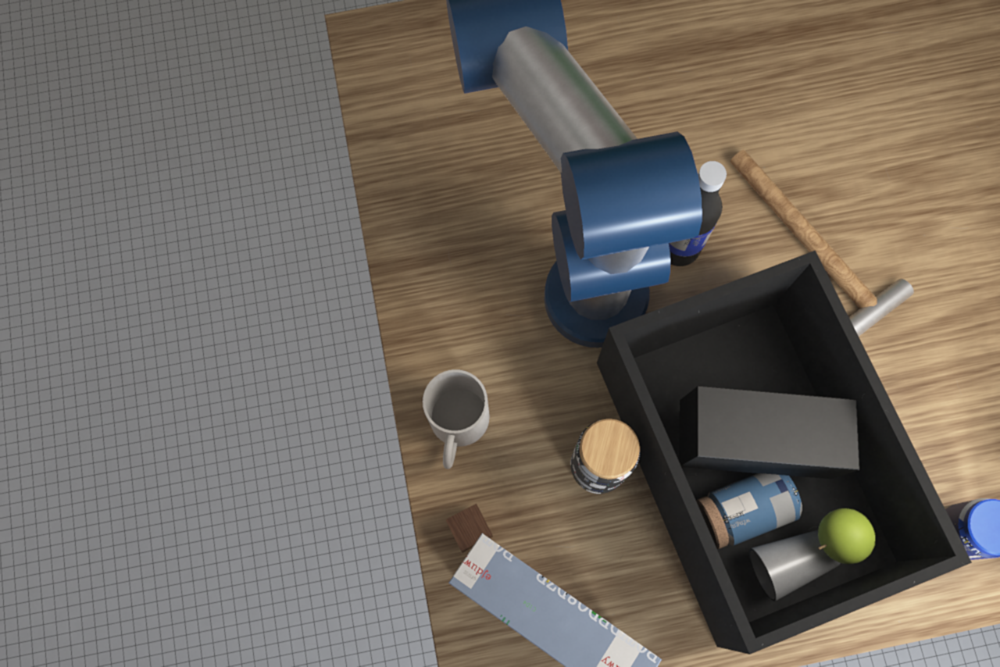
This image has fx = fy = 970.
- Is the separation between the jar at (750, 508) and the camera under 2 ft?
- No.
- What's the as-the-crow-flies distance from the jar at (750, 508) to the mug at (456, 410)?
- 1.3 ft.
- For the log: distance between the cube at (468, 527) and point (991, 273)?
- 2.5 ft.
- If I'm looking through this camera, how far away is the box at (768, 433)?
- 3.6 ft.
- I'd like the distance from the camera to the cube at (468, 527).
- 3.9 ft.
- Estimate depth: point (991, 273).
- 4.3 ft.
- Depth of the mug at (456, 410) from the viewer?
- 4.1 ft.
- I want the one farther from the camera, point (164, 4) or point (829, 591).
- Point (164, 4).
